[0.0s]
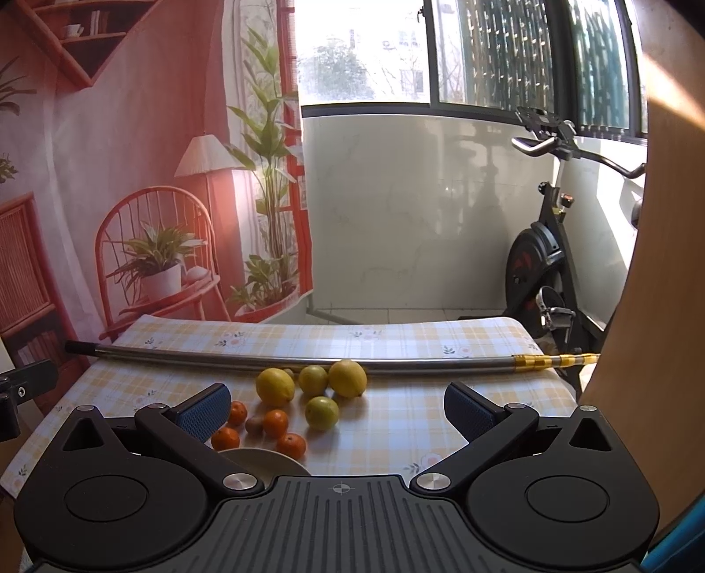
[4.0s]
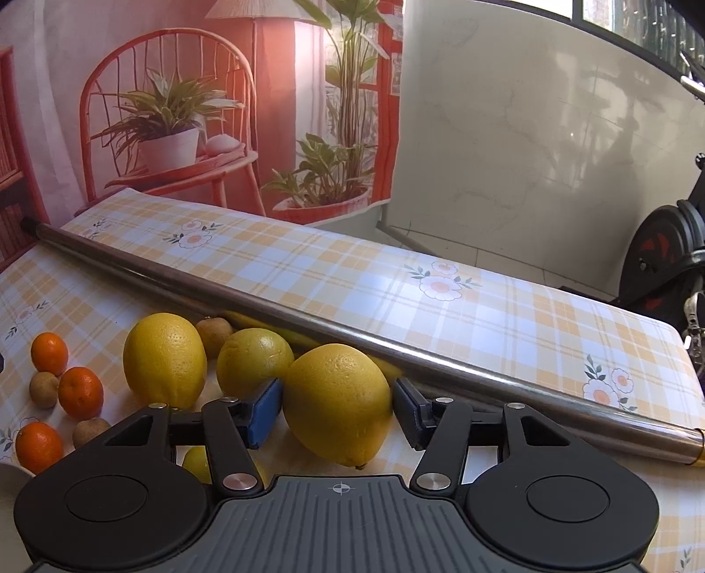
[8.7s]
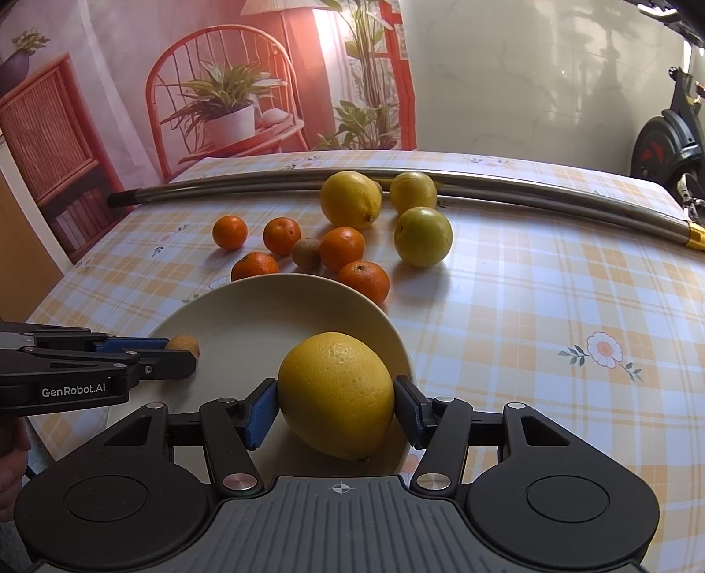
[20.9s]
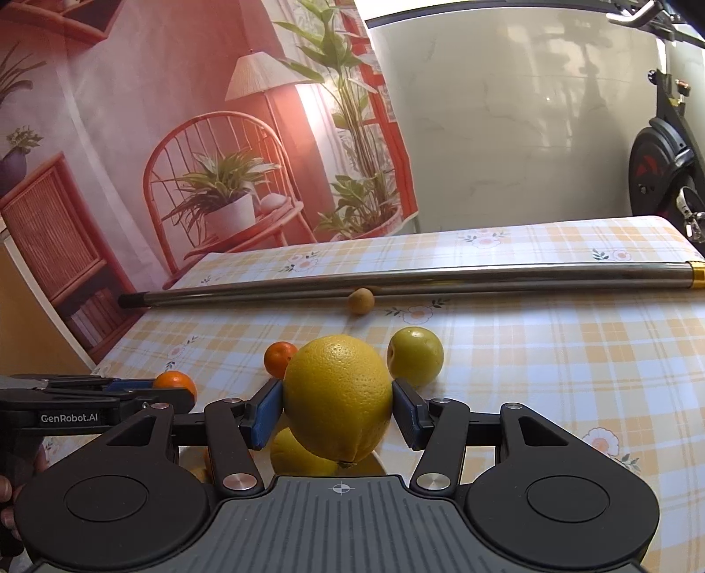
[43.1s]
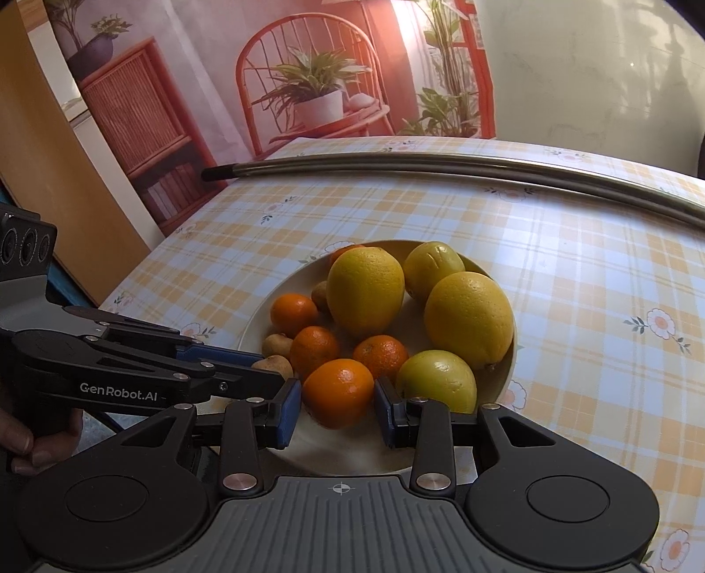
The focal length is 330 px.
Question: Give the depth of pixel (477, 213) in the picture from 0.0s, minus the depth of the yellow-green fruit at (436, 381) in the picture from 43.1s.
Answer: 1282 mm

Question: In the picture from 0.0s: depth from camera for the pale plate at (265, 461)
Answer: about 371 mm

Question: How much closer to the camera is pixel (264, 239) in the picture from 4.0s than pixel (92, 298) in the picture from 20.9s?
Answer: 283 mm

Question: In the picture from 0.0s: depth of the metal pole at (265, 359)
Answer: about 544 mm

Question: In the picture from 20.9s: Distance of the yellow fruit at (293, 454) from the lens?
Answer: about 187 mm

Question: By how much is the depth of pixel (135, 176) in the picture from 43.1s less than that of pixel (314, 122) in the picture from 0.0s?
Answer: 666 mm

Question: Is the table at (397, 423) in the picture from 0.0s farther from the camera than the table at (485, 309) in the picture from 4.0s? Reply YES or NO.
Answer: YES

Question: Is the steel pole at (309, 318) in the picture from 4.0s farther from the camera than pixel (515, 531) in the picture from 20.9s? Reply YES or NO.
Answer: YES

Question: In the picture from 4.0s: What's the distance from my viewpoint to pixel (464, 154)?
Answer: about 1020 mm

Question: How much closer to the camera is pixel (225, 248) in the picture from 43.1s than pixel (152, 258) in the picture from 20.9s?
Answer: 299 mm

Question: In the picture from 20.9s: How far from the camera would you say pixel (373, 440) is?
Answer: about 122 mm

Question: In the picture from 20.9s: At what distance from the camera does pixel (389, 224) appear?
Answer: about 1159 mm

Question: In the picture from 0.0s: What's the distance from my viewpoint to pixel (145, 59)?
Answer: about 593 mm

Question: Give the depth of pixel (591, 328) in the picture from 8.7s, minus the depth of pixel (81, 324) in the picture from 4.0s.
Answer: -54 mm

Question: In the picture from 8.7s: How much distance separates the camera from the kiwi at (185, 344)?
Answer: about 208 mm

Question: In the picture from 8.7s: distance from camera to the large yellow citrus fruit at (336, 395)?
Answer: about 117 mm

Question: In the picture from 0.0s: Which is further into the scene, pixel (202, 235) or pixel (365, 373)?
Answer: pixel (202, 235)

